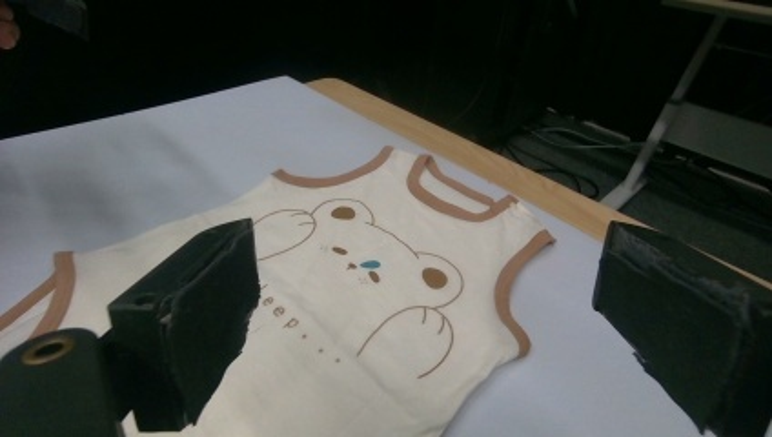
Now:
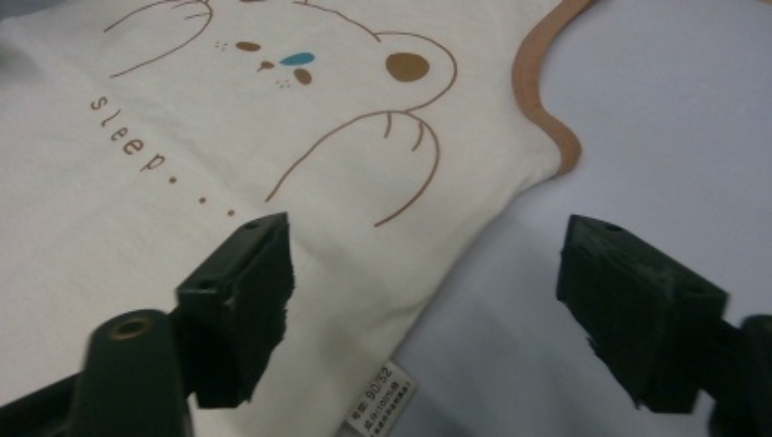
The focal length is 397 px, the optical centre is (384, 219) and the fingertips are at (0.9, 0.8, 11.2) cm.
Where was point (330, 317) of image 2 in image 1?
[395, 427]
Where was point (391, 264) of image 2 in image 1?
[428, 401]
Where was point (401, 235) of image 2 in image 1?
[432, 385]
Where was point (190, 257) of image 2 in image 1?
[317, 387]
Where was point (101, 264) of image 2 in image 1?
[266, 385]
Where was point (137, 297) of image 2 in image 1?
[288, 408]
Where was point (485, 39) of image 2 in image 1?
[479, 264]
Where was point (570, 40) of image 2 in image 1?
[529, 273]
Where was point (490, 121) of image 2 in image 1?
[481, 320]
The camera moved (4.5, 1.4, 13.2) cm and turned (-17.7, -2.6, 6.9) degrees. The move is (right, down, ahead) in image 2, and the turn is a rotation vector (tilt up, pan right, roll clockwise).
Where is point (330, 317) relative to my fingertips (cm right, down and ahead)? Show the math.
Match in image 1: (395, 427)
Lens distortion: small
With the camera's turn undone = (395, 427) rotated by (17.7, 2.6, -6.9) degrees = (427, 286)
Parallax in x = 427 - 330 = 97 px
Pixels from centre = 427 - 384 = 43 px
Depth = (focal length · move right - pixels from centre · move ahead) / parallax = (397 · 4.5 - 43 · 13.2) / 97 = (1786.5 - 567.6) / 97 = 1218.9 / 97 = 12.6 cm
Right of the camera = (x - centre x) · depth / focal length = (330 - 384) · 12.6 / 397 = -1.7 cm
Down from the camera = (y - centre y) · depth / focal length = (317 - 219) · 12.6 / 397 = 3.1 cm
Offset = (right, down, depth) - fingertips = (-1.7, 3.1, 12.6) - (0.9, 0.8, 11.2) = (-2.6, 2.3, 1.4) cm
Would closing now pinch that exact spot? no
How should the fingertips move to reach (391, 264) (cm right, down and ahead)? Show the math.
Match in image 1: (428, 401)
Lens distortion: small
With the camera's turn undone = (428, 401) rotated by (17.7, 2.6, -6.9) degrees = (455, 261)
Parallax in x = 455 - 391 = 64 px
Pixels from centre = 455 - 384 = 71 px
Depth = (focal length · move right - pixels from centre · move ahead) / parallax = (397 · 4.5 - 71 · 13.2) / 64 = (1786.5 - 937.2) / 64 = 849.3 / 64 = 13.3 cm
Right of the camera = (x - centre x) · depth / focal length = (391 - 384) · 13.3 / 397 = 0.2 cm
Down from the camera = (y - centre y) · depth / focal length = (264 - 219) · 13.3 / 397 = 1.5 cm
Offset = (right, down, depth) - fingertips = (0.2, 1.5, 13.3) - (0.9, 0.8, 11.2) = (-0.7, 0.7, 2.1) cm
Would closing now pinch that exact spot? no
